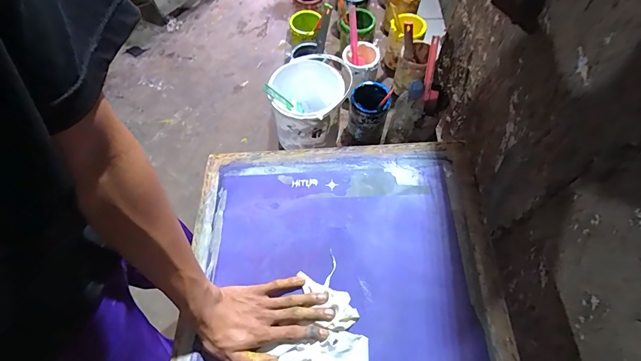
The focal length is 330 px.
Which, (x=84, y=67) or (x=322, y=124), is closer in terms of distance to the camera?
(x=84, y=67)

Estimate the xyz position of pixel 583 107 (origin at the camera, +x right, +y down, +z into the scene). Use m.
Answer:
(0.468, -0.130, 0.589)

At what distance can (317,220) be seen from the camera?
53.2 cm

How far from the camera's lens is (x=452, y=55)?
1200 millimetres

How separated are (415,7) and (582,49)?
615 millimetres

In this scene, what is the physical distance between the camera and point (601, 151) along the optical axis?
0.52 metres

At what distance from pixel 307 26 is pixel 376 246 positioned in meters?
0.81

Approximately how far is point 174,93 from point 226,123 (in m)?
0.41

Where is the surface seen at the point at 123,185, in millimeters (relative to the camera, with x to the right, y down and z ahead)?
(-180, 4, 304)

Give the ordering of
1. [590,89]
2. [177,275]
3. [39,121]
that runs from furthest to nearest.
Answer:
[590,89] > [177,275] > [39,121]

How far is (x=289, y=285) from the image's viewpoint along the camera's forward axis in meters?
0.48

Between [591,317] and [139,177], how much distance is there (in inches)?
27.49

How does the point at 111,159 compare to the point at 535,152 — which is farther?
the point at 535,152

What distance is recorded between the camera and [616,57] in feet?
1.66

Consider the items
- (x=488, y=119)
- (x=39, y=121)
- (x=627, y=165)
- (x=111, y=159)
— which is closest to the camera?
(x=39, y=121)

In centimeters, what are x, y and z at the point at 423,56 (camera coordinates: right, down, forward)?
(32.1, -38.6, 103.1)

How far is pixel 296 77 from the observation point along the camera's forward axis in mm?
962

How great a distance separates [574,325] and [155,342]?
76.4 centimetres

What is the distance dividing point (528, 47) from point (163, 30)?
90.91 inches

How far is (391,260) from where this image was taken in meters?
0.50

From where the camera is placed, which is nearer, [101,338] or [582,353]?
[101,338]

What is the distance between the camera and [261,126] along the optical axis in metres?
1.72

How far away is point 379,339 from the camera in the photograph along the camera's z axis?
17.47 inches
